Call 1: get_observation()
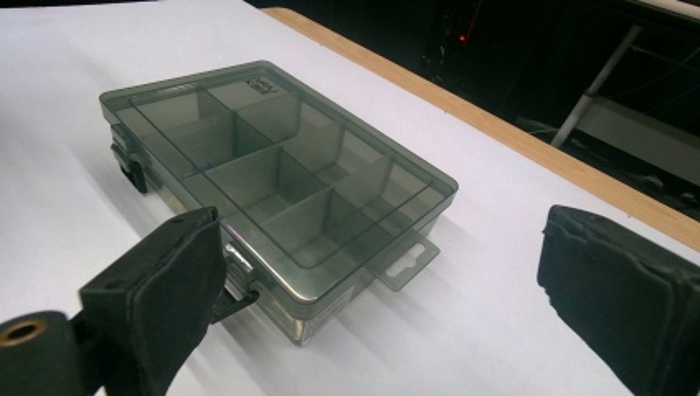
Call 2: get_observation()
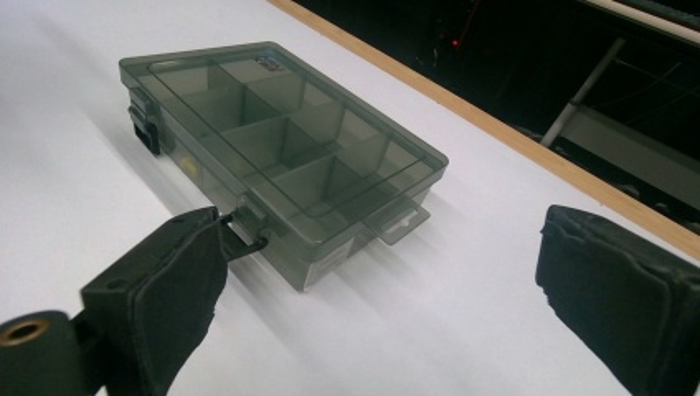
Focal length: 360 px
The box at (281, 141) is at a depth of 0.256m.
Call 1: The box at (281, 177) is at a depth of 0.241m.
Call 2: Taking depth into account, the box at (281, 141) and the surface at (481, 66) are 1.722m apart.
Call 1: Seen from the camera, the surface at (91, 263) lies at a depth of 0.191m.
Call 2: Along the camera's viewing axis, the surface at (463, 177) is 0.322m out.
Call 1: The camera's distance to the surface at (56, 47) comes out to 0.348m.
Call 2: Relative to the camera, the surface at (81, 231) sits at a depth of 0.193m.
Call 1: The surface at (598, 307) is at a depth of 0.073m.
